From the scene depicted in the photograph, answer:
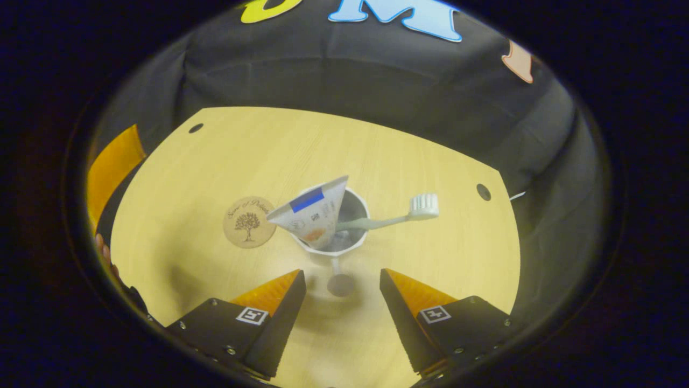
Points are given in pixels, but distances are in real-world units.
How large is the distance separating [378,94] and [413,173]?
0.29 metres

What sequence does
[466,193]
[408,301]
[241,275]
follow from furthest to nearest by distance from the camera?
[466,193] > [241,275] > [408,301]

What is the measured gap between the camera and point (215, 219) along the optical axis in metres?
0.21

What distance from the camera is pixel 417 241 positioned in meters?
0.24

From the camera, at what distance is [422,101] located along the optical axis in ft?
1.24

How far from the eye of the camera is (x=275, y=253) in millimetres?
207

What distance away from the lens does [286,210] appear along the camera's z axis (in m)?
0.08

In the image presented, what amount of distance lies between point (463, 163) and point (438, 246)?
283 mm

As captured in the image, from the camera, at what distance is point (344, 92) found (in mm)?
426

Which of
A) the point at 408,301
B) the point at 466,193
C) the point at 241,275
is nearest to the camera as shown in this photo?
the point at 408,301

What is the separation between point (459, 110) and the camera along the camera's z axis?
1.148 feet

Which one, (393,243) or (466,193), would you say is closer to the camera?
(393,243)

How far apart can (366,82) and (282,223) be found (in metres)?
0.50

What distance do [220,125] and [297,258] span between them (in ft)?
1.42

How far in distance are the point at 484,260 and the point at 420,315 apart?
289mm

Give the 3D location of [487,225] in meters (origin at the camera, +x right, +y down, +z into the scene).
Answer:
(0.304, 0.064, 0.273)

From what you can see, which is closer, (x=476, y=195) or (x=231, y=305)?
(x=231, y=305)

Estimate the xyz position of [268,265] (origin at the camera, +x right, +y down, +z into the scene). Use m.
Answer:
(-0.101, 0.099, 0.196)

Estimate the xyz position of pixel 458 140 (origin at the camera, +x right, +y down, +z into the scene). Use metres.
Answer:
(0.355, -0.207, 0.432)

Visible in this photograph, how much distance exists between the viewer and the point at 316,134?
1.136ft

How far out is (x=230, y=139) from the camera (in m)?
0.31

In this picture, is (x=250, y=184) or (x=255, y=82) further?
(x=255, y=82)

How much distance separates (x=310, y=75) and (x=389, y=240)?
54.9cm
